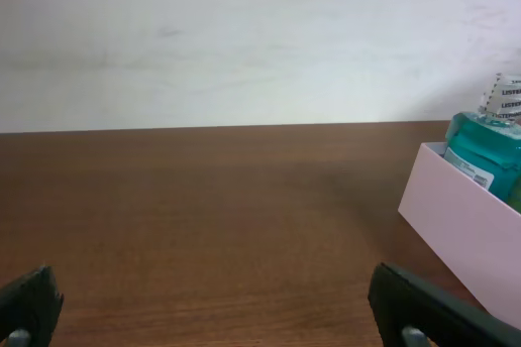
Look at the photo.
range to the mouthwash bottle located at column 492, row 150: 284mm
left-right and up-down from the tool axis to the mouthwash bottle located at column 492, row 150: Right by 241mm / down by 41mm
